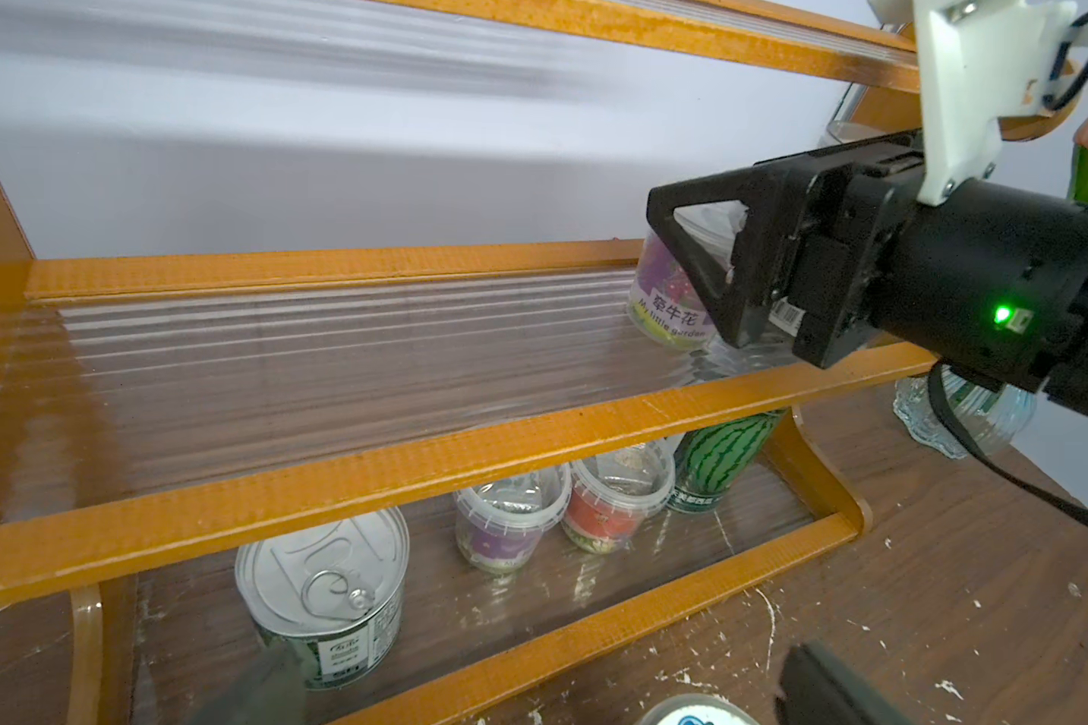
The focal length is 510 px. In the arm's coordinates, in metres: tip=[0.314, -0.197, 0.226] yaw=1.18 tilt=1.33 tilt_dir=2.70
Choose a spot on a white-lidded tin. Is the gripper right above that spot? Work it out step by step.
White-lidded tin: pixel (320, 581)
Where the gripper would land: below the picture
Offset right in the picture ≈ -0.071 m
Offset up in the picture ≈ 0.081 m
Picture right, in the arm's axes = (cos(yaw), sin(yaw)) = (cos(1.18), sin(1.18)) = (0.381, 0.925)
Picture up, in the arm's axes = (-sin(yaw), cos(yaw)) = (-0.925, 0.381)
Move = offset right * picture right + offset up * picture up = -0.071 * (0.381, 0.925) + 0.081 * (-0.925, 0.381) = (-0.102, -0.035) m
Goal = tip + move = (0.314, -0.197) + (-0.102, -0.035) = (0.212, -0.232) m
Distance to move = sqrt((-0.102)^2 + (-0.035)^2) = 0.108 m
Lined up (within 0.02 m)? 0.108 >= 0.02, so no
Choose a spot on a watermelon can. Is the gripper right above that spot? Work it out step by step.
Watermelon can: pixel (720, 449)
Where the gripper would land: below the picture
Offset right in the picture ≈ 0.150 m
Offset up in the picture ≈ 0.187 m
Picture right, in the arm's axes = (cos(yaw), sin(yaw)) = (cos(1.18), sin(1.18)) = (0.381, 0.925)
Picture up, in the arm's axes = (-sin(yaw), cos(yaw)) = (-0.925, 0.381)
Move = offset right * picture right + offset up * picture up = 0.150 * (0.381, 0.925) + 0.187 * (-0.925, 0.381) = (-0.116, 0.210) m
Goal = tip + move = (0.314, -0.197) + (-0.116, 0.210) = (0.198, 0.013) m
Distance to move = sqrt((-0.116)^2 + 0.210^2) = 0.240 m
Lined up (within 0.02 m)? 0.240 >= 0.02, so no
